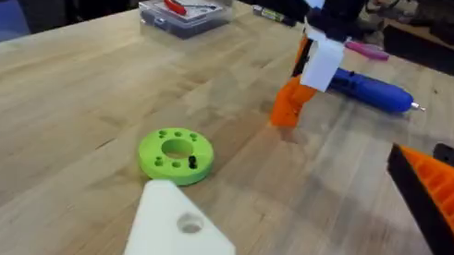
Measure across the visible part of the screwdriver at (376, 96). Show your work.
Physical size ≈ 4.4 cm
Endpoints: (374, 105), (382, 81)
Apparent size = √((382 − 374)² + (105 − 81)²) = 25 px
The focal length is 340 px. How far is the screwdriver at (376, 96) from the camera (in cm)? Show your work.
Distance from the camera = focal length × physical size / apparent size = 340 × 4.4 / 25 = 59.8 cm
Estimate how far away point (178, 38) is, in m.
0.72
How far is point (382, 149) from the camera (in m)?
0.52
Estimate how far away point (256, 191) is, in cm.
40.0
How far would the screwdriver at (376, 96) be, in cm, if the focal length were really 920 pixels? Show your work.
Distance from the camera = focal length × physical size / apparent size = 920 × 4.4 / 25 = 161.9 cm
